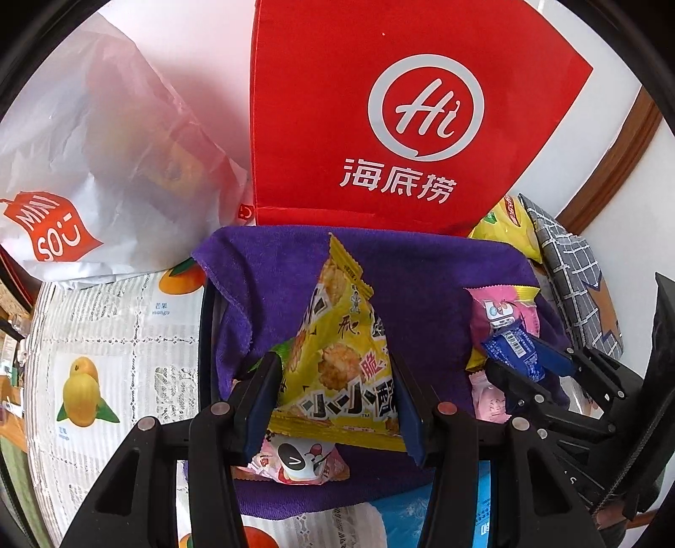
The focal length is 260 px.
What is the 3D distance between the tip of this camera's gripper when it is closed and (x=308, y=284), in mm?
102

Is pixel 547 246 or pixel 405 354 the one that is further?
pixel 547 246

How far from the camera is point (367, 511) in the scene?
0.128 m

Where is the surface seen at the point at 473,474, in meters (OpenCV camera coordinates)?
(0.035, 0.045, 0.045)

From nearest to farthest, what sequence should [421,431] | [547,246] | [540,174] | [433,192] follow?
[421,431] → [433,192] → [547,246] → [540,174]

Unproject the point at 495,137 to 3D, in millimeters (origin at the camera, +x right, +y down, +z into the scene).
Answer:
(123, -118, 141)

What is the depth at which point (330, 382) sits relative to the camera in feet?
0.281

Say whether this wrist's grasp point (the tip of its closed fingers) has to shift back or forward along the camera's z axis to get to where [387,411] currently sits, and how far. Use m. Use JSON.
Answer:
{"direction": "back", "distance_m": 0.042}

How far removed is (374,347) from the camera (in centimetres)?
9.8

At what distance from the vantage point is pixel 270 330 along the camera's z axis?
0.198 metres

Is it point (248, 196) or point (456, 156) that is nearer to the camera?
point (456, 156)

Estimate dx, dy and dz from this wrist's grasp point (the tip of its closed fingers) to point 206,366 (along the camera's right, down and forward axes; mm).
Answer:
(-82, 13, 19)

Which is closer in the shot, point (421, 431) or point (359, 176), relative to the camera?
point (421, 431)

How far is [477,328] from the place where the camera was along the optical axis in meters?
0.195

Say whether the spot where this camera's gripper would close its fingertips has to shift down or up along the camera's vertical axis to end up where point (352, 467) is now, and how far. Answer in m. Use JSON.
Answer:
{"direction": "down", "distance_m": 0.092}

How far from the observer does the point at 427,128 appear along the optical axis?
0.466ft

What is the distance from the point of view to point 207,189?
18.1cm

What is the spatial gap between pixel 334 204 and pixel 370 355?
147 millimetres

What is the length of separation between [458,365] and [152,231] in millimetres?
276

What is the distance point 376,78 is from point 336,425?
17.7cm

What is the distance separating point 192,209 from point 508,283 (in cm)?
32.8

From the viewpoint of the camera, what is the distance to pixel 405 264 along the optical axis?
24.8 cm

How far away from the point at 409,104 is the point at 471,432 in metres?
0.173

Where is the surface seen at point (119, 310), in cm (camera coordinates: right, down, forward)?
(-19.6, 1.6, 17.7)

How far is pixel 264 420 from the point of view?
0.081 metres

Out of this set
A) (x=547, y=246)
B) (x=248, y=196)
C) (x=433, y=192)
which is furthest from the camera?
(x=547, y=246)

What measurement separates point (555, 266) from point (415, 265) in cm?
24.5
